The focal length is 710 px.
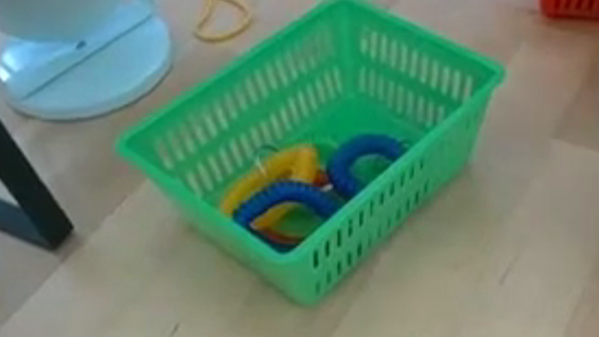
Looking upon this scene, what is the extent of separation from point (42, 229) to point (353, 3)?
0.194 m

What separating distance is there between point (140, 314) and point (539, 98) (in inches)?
9.82

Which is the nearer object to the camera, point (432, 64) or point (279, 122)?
point (432, 64)

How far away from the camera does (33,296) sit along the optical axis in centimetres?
35.7

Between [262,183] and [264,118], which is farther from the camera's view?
[264,118]

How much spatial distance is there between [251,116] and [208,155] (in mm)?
32

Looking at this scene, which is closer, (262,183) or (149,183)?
(262,183)

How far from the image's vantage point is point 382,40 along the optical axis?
38.8 centimetres

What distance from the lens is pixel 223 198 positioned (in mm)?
363

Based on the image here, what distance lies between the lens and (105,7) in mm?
456

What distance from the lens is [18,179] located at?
340 millimetres

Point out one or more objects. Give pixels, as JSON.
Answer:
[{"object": "green basket", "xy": [316, 135]}]

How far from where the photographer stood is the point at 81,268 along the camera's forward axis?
365 mm

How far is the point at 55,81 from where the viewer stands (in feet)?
1.496

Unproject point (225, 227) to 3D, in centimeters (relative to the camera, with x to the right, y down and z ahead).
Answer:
(-2.8, 2.4, 29.3)

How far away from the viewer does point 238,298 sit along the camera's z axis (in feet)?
1.106

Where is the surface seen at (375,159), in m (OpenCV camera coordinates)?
(0.041, -0.004, 0.377)

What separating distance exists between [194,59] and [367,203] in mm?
219
